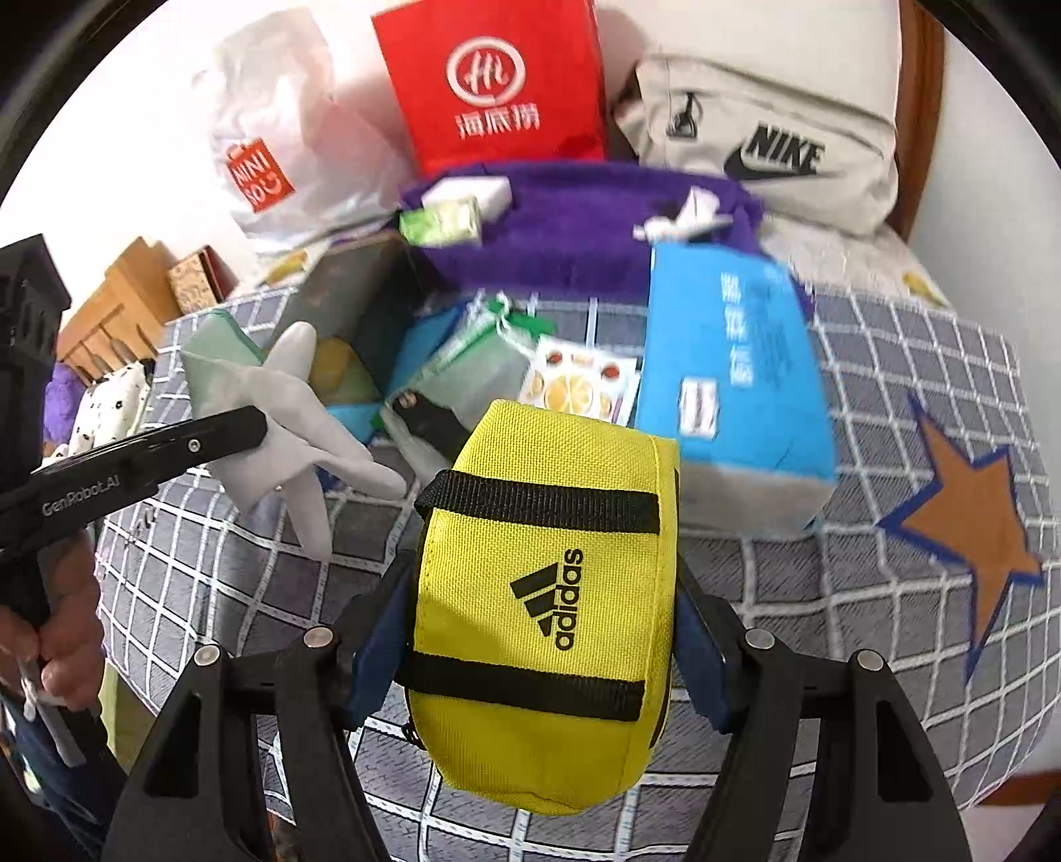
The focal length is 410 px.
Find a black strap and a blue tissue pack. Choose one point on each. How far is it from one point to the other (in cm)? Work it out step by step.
Black strap: pixel (591, 510), depth ≈ 10.1 cm
Blue tissue pack: pixel (731, 381), depth ≈ 15.3 cm
Offset across the image ≈ 7.9 cm
Depth offset = 15.3 - 10.1 = 5.2 cm
Straight-line distance = sqrt(offset across the image^2 + depth offset^2) = sqrt(7.9^2 + 5.2^2) = 9.5 cm
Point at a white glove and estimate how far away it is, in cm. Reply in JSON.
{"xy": [304, 435], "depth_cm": 16.0}
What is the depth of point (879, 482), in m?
0.173
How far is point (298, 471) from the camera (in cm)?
15.2
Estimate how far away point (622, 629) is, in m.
0.089
